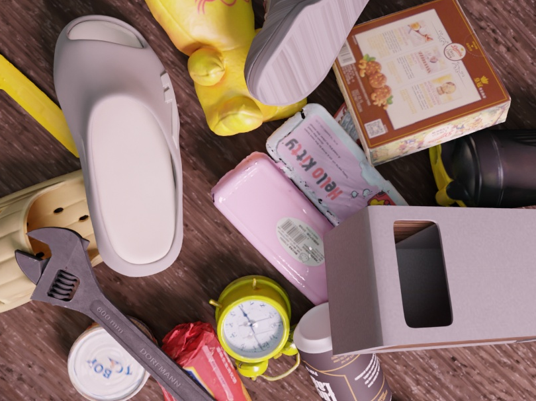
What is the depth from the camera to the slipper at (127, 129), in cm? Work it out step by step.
Edges: (92, 15), (161, 271)
Real span across the line of sight ≈ 25.4 cm
Apparent span = √((161 - 92)² + (271 - 15)²) = 265 px
Focal length ≈ 610 px
Distance = focal length · real span / apparent span = 610 · 25.4 / 265 = 58.5 cm
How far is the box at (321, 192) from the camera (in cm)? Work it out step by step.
Edges: (217, 181), (328, 297)
Real span across the line of sight ≈ 16.8 cm
Apparent span = √((328 - 217)² + (297 - 181)²) = 161 px
Distance = focal length · real span / apparent span = 610 · 16.8 / 161 = 63.7 cm
